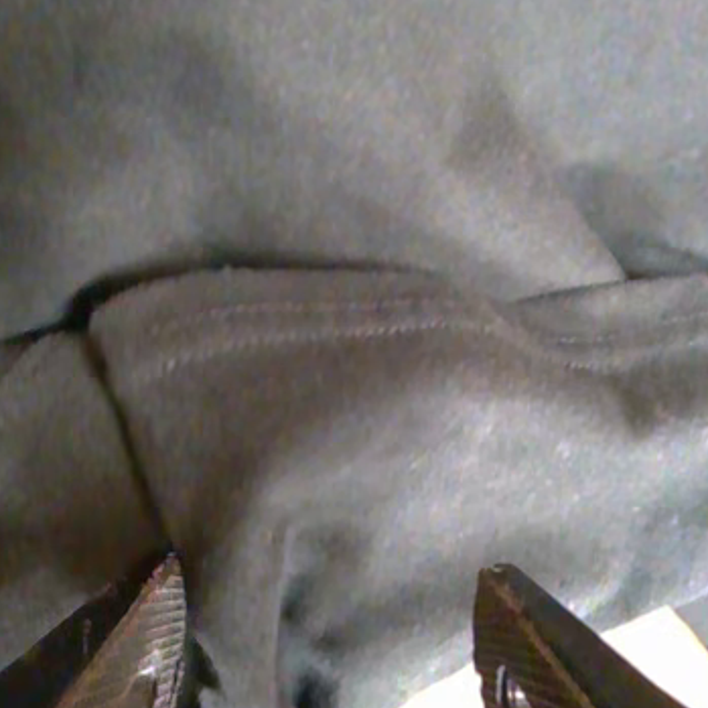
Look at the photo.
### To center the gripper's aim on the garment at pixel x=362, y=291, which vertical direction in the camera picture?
up

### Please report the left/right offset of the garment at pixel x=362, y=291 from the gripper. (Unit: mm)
right: 6 millimeters

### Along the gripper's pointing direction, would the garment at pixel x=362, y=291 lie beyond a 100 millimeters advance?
no

